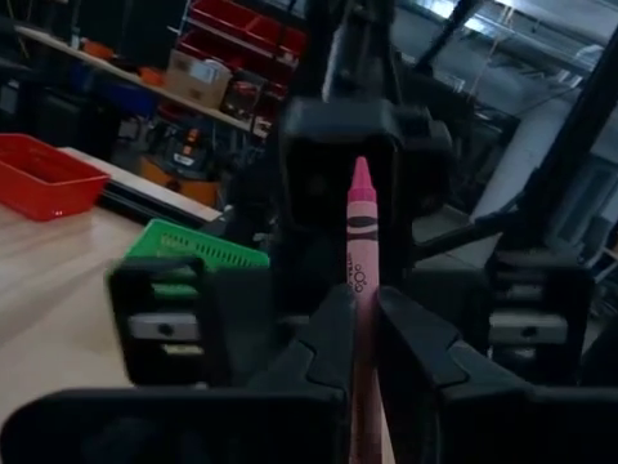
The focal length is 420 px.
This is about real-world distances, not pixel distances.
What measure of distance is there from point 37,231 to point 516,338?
54.2 centimetres

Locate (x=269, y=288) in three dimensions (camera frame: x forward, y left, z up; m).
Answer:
(0.167, 0.015, -0.022)

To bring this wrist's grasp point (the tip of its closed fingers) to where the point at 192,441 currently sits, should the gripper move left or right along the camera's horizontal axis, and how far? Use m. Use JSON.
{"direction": "left", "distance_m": 0.026}

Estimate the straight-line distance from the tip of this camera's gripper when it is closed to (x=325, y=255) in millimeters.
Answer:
61

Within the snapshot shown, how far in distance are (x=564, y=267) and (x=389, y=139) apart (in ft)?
0.255

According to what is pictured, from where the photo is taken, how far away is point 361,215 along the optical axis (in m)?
0.118

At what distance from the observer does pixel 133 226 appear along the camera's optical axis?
620 millimetres

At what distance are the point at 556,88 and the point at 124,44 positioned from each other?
3.839 m

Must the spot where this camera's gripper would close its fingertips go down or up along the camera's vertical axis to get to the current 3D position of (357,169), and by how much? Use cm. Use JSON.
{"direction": "up", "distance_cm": 4.0}

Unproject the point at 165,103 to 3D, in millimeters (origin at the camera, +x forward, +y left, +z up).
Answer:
(2713, 911, 818)

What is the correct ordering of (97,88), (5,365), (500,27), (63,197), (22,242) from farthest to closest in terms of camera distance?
1. (500,27)
2. (97,88)
3. (63,197)
4. (22,242)
5. (5,365)

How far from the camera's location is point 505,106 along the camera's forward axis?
398.1 centimetres

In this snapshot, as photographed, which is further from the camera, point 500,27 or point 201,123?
point 500,27

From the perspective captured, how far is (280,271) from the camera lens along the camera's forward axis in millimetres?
171

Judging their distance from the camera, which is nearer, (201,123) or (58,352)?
(58,352)

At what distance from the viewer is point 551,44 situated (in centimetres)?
353.6

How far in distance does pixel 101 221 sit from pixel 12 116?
242.3cm

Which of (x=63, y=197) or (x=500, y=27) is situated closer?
(x=63, y=197)

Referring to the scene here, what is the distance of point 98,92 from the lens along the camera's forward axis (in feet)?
9.099

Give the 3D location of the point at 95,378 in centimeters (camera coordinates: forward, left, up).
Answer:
(34.7, 17.3, -11.9)

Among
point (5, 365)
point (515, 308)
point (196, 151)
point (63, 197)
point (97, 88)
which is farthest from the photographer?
point (97, 88)

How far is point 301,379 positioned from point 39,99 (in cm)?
291.8

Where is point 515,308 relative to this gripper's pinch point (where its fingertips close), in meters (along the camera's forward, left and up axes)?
(0.046, -0.063, -0.009)

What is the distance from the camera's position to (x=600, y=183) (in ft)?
13.958

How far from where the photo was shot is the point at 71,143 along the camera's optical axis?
2470 millimetres

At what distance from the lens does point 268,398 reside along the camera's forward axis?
0.116ft

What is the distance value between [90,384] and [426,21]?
422.2cm
